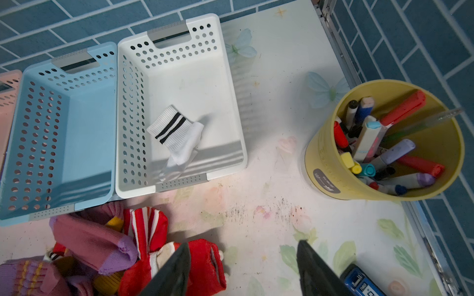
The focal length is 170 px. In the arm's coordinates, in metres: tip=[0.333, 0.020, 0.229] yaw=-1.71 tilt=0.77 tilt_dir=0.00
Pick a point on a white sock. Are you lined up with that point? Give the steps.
White sock: at (176, 133)
Going straight down, the gripper lands at: (255, 220)
Gap right in the image ≈ -0.160 m
Gap up in the image ≈ 0.158 m
Image right, in the arm's axes = (cos(yaw), sin(yaw)) = (cos(-1.71), sin(-1.71)) = (-0.139, -0.990)
Image up, in the arm's axes = (-sin(yaw), cos(yaw)) = (0.990, -0.139)
Move = gap right × image right + gap up × image up = -0.160 × (-0.139, -0.990) + 0.158 × (0.990, -0.139) = (0.179, 0.136) m
Goal = tip + move = (0.333, 0.020) + (0.179, 0.136) = (0.512, 0.156) m
Length of the move = √(0.179² + 0.136²) = 0.225 m
Lined up (within 0.02 m)? 0.225 ≥ 0.02, so no
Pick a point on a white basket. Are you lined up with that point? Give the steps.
White basket: at (180, 75)
Going straight down, the gripper lands at: (255, 220)
Gap right in the image ≈ -0.173 m
Gap up in the image ≈ 0.302 m
Image right, in the arm's axes = (cos(yaw), sin(yaw)) = (cos(-1.71), sin(-1.71)) = (-0.139, -0.990)
Image up, in the arm's axes = (-sin(yaw), cos(yaw)) = (0.990, -0.139)
Move = gap right × image right + gap up × image up = -0.173 × (-0.139, -0.990) + 0.302 × (0.990, -0.139) = (0.323, 0.129) m
Goal = tip + move = (0.333, 0.020) + (0.323, 0.129) = (0.656, 0.149) m
Length of the move = √(0.323² + 0.129²) = 0.348 m
Lined up (within 0.02 m)? 0.348 ≥ 0.02, so no
